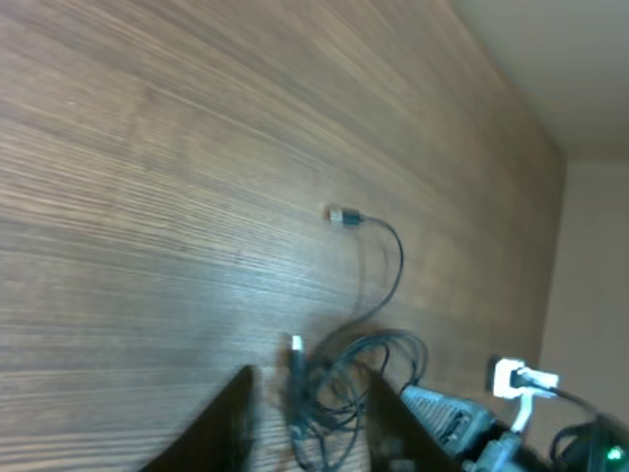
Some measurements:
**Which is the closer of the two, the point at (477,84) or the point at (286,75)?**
the point at (286,75)

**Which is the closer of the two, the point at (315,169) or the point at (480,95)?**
the point at (315,169)

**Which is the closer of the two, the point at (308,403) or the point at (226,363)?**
the point at (226,363)

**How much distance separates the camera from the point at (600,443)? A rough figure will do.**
38 cm

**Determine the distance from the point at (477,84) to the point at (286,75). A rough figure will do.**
37 cm

